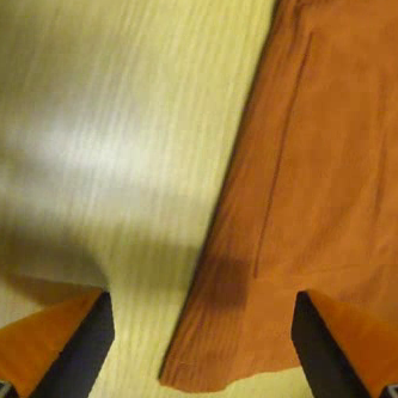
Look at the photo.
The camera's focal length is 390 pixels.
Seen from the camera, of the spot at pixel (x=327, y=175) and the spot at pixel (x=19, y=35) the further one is the spot at pixel (x=327, y=175).
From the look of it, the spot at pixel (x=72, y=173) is 13.5 cm from the camera.
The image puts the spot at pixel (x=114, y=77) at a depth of 13.2 cm.
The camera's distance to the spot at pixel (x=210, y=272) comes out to 18.0 cm.
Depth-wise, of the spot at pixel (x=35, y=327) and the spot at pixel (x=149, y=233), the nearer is the spot at pixel (x=35, y=327).
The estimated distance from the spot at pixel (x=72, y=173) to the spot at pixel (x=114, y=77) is 4.4 cm.
